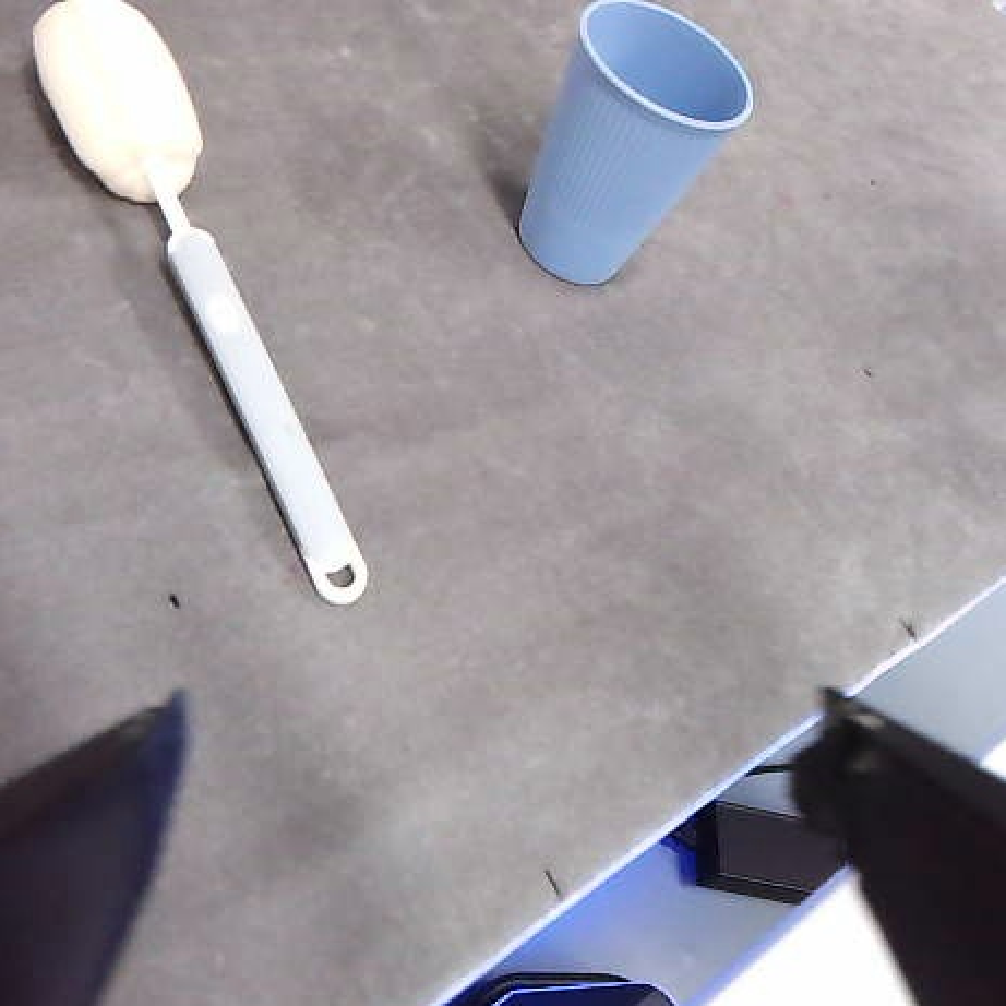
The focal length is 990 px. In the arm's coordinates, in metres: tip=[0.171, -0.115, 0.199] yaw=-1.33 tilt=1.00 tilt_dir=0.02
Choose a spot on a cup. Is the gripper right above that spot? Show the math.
Cup: at (629, 142)
Going straight down, the gripper lands at: (285, 989)
Error right in the picture ≈ 0.093 m
Error up in the picture ≈ 0.321 m
Picture right, in the arm's axes = (cos(yaw), sin(yaw)) = (cos(-1.33), sin(-1.33)) = (0.238, -0.971)
Picture up, in the arm's axes = (-sin(yaw), cos(yaw)) = (0.971, 0.238)
Move = error right × picture right + error up × picture up = 0.093 × (0.238, -0.971) + 0.321 × (0.971, 0.238) = (0.334, -0.014) m
New position = tip + move = (0.171, -0.115) + (0.334, -0.014) = (0.505, -0.129) m
Length of the move = √(0.334² + (-0.014)²) = 0.334 m
Lined up (within 0.02 m)? 0.334 ≥ 0.02, so no
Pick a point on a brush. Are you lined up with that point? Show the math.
Brush: at (214, 306)
Going straight down, the gripper lands at: (285, 989)
Error right in the picture ≈ -0.060 m
Error up in the picture ≈ 0.235 m
Picture right, in the arm's axes = (cos(yaw), sin(yaw)) = (cos(-1.33), sin(-1.33)) = (0.238, -0.971)
Picture up, in the arm's axes = (-sin(yaw), cos(yaw)) = (0.971, 0.238)
Move = error right × picture right + error up × picture up = -0.060 × (0.238, -0.971) + 0.235 × (0.971, 0.238) = (0.214, 0.114) m
New position = tip + move = (0.171, -0.115) + (0.214, 0.114) = (0.385, -0.001) m
Length of the move = √(0.214² + 0.114²) = 0.242 m
Lined up (within 0.02 m)? 0.242 ≥ 0.02, so no
